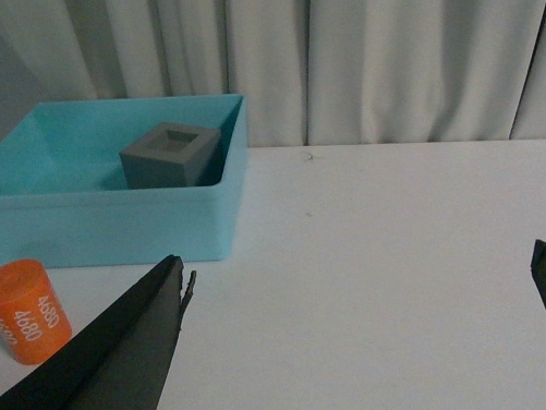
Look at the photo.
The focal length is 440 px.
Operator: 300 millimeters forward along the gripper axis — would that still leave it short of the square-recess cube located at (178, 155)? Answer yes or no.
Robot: Yes
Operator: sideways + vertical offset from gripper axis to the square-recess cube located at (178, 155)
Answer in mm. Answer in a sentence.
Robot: Shift 157 millimeters to the left and 175 millimeters down.
